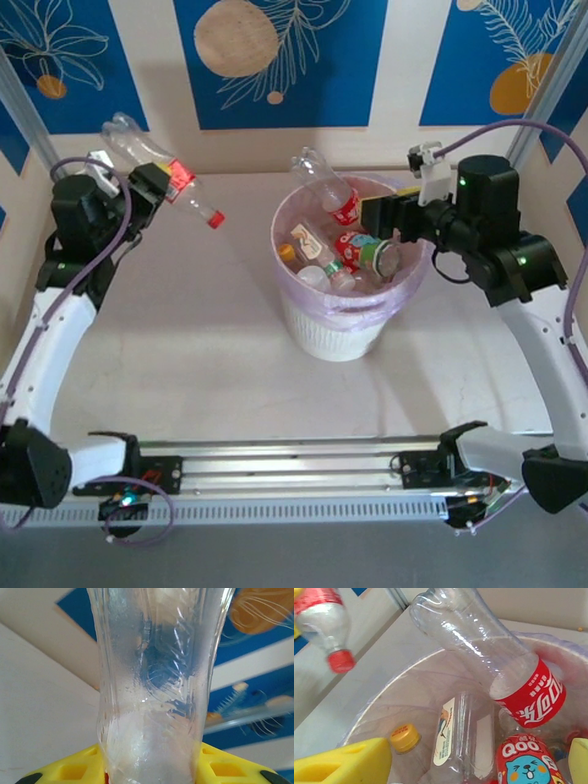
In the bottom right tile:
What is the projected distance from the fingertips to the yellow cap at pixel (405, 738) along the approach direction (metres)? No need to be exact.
0.12 metres
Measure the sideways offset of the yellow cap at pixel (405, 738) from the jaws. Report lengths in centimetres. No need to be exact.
8 centimetres to the left
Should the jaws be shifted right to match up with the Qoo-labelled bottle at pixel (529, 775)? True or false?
true
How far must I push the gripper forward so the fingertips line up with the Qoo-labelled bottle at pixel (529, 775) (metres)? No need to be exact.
0.07 metres
